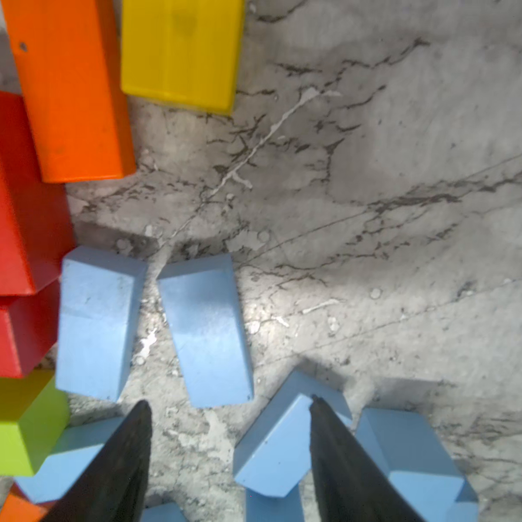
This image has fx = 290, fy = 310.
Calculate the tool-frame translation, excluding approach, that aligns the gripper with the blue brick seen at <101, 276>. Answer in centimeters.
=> left by 5.0 centimeters, up by 3.1 centimeters
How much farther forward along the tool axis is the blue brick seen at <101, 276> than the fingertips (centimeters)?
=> approximately 3.3 centimeters
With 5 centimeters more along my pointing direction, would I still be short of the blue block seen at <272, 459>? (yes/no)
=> no
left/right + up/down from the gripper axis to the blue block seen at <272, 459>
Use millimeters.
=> right by 19 millimeters, down by 55 millimeters
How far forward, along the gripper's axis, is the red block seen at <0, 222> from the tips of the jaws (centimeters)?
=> approximately 2.2 centimeters
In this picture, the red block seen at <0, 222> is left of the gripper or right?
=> left
